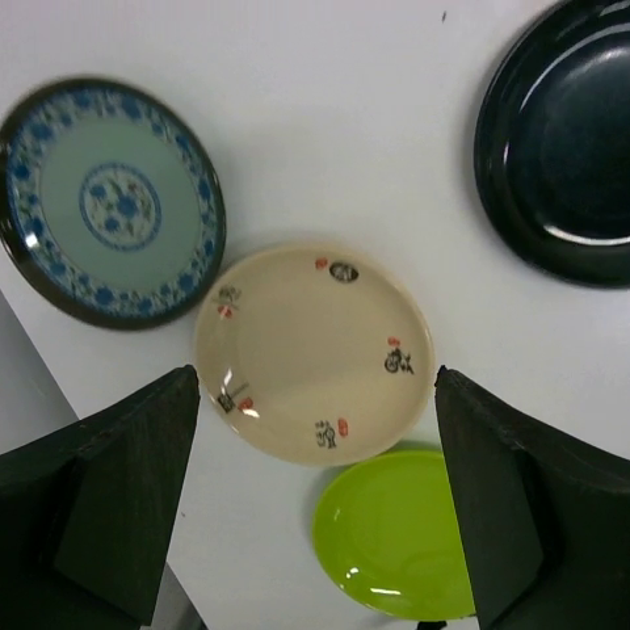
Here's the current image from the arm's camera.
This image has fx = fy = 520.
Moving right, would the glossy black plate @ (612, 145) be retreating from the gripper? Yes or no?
Yes.
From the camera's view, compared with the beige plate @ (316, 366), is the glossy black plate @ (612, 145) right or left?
Right.
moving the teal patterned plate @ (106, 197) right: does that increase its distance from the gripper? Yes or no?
No.
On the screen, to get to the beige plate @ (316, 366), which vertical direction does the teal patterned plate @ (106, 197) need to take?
Down.
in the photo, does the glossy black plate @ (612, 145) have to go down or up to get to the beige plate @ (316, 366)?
Down.
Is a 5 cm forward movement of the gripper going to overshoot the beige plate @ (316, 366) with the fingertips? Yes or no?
No.
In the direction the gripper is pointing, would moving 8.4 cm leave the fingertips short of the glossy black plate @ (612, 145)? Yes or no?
Yes.
